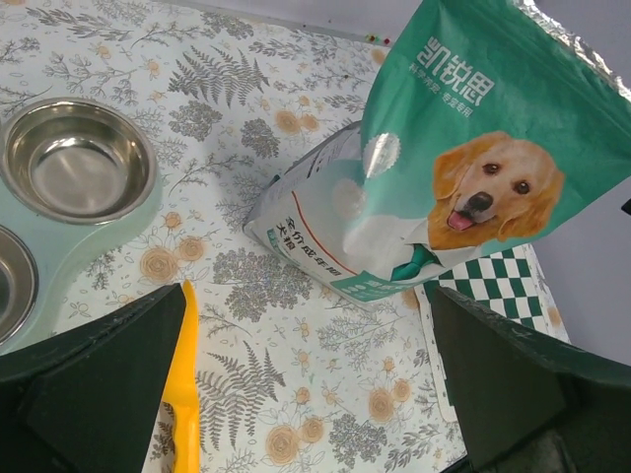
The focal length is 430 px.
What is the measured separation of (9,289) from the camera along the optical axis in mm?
351

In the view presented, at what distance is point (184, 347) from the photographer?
38.8 cm

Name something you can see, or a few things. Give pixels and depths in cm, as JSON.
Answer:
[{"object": "bag", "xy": [483, 168], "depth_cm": 35.3}]

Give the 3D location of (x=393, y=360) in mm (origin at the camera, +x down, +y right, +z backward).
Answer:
(169, 107, -579)

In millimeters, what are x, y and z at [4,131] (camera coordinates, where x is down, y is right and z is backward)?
(-93, -276, -369)

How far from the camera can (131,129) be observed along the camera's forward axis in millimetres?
434

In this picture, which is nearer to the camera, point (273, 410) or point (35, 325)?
point (35, 325)

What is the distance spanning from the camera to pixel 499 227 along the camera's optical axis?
38.5cm

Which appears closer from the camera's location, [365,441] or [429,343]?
[365,441]

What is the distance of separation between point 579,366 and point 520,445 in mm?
21

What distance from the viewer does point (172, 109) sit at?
52.9cm

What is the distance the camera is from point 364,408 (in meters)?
0.529

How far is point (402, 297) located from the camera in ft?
2.054

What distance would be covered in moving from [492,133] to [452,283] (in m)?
0.395

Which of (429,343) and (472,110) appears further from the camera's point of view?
(429,343)

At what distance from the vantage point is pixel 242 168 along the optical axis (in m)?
0.555

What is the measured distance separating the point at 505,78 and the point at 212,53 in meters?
0.425

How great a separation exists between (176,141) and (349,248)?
26.0 centimetres
